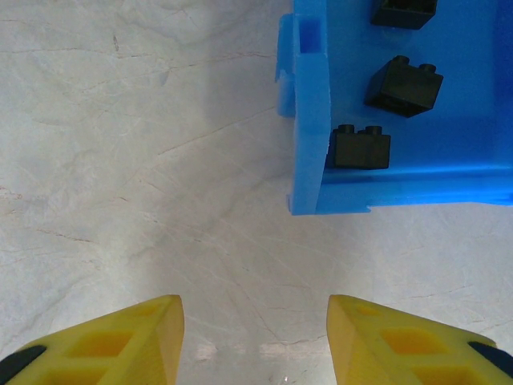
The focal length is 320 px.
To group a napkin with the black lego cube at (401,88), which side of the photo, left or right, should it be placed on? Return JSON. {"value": "right"}
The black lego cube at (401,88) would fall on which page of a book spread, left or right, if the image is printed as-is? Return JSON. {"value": "right"}
